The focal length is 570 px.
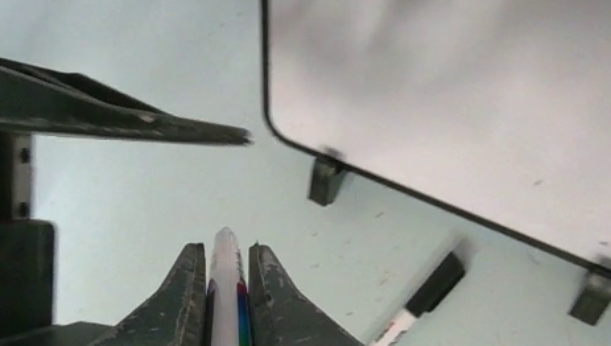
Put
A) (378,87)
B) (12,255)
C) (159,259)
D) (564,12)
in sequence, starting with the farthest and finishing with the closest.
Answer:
(159,259) > (378,87) > (564,12) > (12,255)

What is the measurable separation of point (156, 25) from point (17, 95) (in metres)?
0.31

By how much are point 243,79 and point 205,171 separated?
7.0cm

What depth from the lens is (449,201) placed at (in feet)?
1.05

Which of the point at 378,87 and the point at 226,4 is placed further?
the point at 226,4

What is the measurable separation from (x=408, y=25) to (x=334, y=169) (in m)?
0.10

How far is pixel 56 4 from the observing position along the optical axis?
48.0cm

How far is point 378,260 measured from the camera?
0.35m

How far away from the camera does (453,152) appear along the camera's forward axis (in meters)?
0.30

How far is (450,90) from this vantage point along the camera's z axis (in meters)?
0.28

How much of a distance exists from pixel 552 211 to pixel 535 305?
0.06 m

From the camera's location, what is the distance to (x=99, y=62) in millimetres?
451

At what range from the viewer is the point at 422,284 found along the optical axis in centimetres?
33.2

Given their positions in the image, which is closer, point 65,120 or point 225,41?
point 65,120

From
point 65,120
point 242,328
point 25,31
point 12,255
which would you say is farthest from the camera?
point 25,31

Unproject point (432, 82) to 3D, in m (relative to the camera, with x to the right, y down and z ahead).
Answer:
(0.059, -0.043, 0.281)

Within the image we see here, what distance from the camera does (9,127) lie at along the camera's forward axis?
145 millimetres

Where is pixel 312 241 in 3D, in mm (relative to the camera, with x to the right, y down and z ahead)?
(3, 43, 365)

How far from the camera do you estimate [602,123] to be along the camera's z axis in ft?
0.82

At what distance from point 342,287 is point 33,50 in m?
0.34

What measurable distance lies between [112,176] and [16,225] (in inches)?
9.68

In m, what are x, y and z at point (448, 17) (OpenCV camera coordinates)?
(0.061, -0.067, 0.258)

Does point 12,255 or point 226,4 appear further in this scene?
point 226,4
